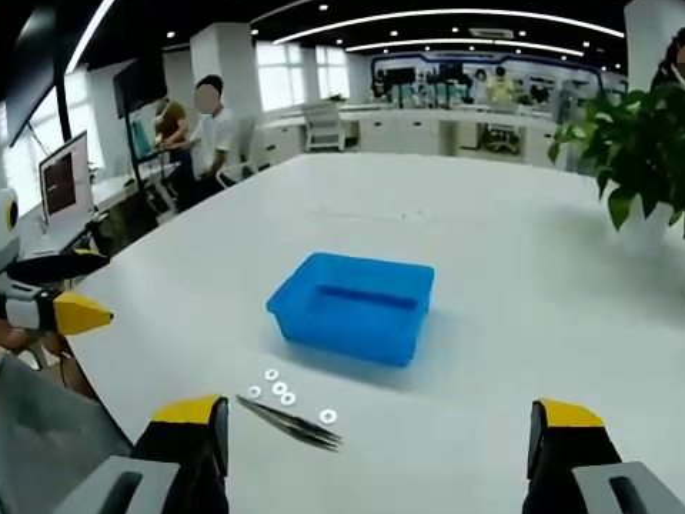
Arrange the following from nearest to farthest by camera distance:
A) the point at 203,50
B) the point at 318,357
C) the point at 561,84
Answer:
1. the point at 318,357
2. the point at 203,50
3. the point at 561,84

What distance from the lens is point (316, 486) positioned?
19.7 centimetres

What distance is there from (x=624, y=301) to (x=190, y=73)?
537.2 cm

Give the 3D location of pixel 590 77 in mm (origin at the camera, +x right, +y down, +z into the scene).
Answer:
(4231, -3214, 3213)

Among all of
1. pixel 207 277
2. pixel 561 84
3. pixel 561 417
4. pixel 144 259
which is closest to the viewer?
pixel 561 417

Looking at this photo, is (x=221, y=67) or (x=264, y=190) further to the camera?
(x=221, y=67)

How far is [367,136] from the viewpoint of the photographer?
9.150 feet

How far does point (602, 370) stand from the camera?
0.222m

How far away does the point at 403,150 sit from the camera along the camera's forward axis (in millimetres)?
2681

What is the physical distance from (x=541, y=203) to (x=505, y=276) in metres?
0.354

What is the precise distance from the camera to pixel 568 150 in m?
1.935

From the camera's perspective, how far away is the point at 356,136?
3.110m

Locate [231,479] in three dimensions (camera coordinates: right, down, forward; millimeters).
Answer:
(-106, 197, 203)

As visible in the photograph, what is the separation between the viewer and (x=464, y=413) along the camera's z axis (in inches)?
9.27

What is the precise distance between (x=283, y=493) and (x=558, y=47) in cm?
641.9

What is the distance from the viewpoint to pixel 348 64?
5.727m

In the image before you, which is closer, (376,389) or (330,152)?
(376,389)

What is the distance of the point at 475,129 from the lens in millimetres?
4169

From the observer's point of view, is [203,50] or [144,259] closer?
[144,259]

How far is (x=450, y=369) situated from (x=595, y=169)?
44.1 centimetres

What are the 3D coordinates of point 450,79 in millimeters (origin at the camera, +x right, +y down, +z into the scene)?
(1881, -3267, 4552)

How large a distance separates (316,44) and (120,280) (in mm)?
6553

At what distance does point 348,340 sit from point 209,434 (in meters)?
0.211
